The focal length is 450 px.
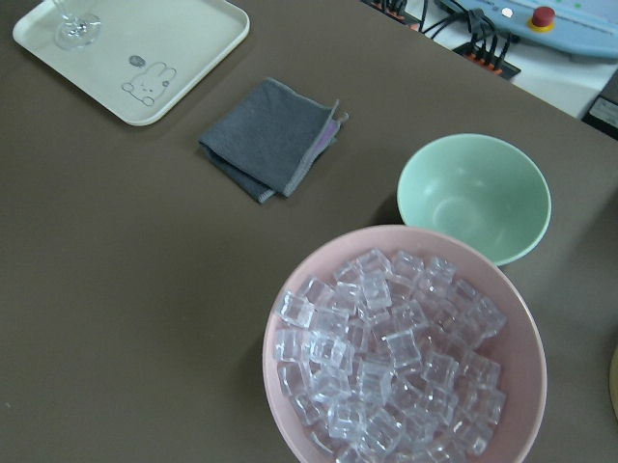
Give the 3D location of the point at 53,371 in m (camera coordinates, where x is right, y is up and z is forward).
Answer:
(-0.255, -0.141, 0.443)

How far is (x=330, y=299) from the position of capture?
0.37 metres

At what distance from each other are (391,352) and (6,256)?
1.437 ft

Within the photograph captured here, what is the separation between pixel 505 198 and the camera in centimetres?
45.2

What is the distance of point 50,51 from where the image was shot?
0.63 meters

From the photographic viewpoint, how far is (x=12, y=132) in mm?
578

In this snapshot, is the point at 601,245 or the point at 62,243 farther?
the point at 62,243

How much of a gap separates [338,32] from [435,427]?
19.21 inches

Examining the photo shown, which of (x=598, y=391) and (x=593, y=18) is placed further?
(x=593, y=18)

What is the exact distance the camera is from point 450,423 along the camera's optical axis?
0.34 metres

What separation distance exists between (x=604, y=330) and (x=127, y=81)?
61.7 centimetres

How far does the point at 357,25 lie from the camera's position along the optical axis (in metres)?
0.59

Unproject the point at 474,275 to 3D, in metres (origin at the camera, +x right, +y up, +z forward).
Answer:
(0.134, -0.037, 0.364)

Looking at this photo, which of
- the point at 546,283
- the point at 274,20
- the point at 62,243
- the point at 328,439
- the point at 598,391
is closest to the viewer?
the point at 328,439

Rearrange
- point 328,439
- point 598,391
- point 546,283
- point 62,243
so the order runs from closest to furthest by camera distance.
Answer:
point 328,439 < point 598,391 < point 546,283 < point 62,243

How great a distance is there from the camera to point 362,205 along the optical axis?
48.5cm

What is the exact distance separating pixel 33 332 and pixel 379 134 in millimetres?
432

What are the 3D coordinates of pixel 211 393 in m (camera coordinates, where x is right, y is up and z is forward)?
(-0.093, -0.154, 0.421)

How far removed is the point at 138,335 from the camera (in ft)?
1.48

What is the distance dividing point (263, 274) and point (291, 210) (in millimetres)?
78

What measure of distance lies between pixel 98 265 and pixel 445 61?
0.47 metres

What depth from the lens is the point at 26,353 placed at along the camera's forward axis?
1.488 feet

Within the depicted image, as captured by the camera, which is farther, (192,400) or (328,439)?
(192,400)
